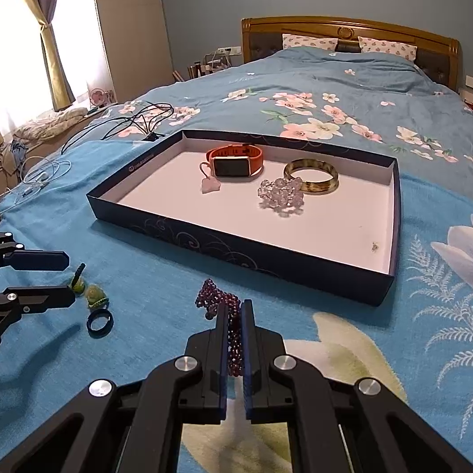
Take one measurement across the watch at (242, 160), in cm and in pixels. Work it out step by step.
Actual span ≈ 6.4 cm
Endpoints: (207, 160), (263, 160)
Span in pixels = 263 - 207 = 56 px
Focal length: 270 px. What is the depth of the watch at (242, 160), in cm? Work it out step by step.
Distance = focal length * actual span / span in pixels = 270 * 6.4 / 56 = 30.9 cm
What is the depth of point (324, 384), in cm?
6.7
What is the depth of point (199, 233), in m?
0.207
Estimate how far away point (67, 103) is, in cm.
195.0
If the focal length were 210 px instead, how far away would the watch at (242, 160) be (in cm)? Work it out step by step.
Distance = focal length * actual span / span in pixels = 210 * 6.4 / 56 = 24.0 cm
